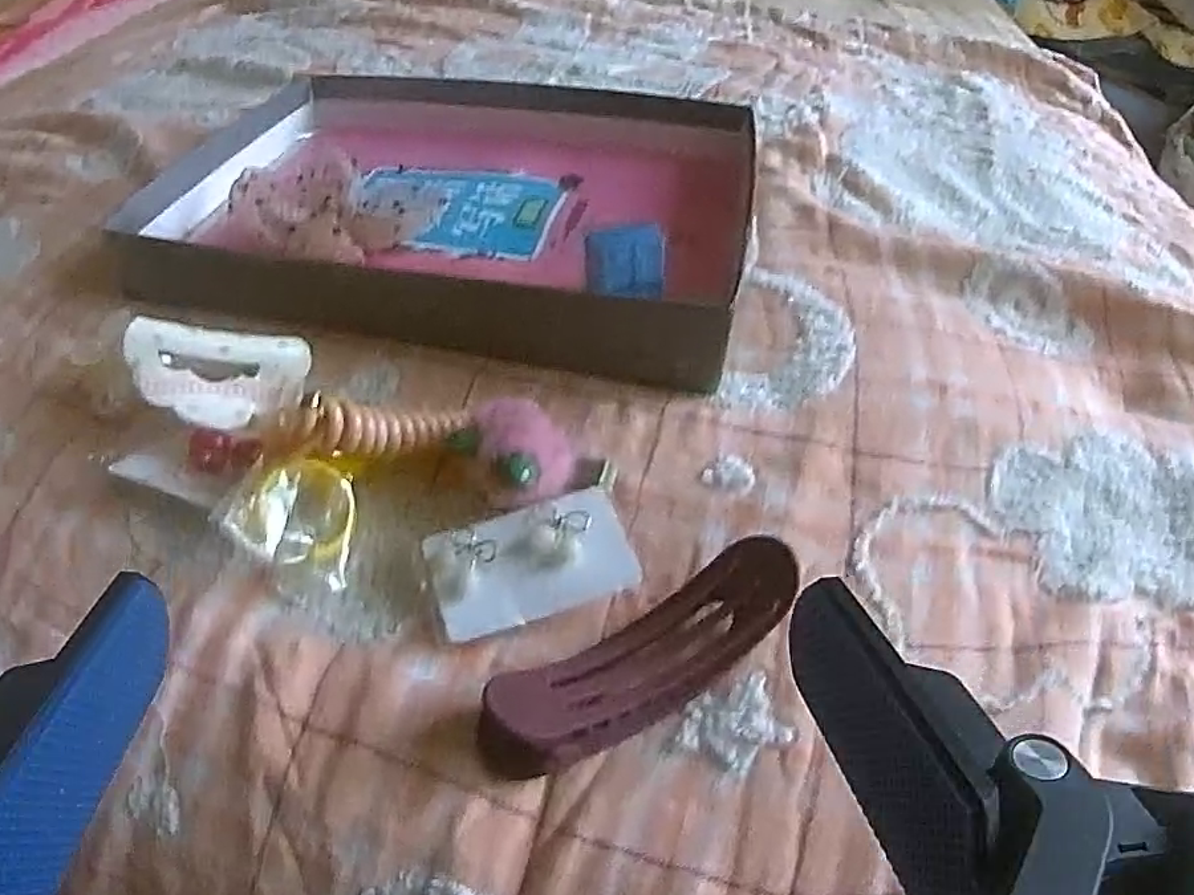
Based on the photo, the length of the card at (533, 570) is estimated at 6.6 cm.
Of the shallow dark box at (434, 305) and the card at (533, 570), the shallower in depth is the card.
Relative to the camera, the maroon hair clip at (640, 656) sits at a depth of 22.9 cm.
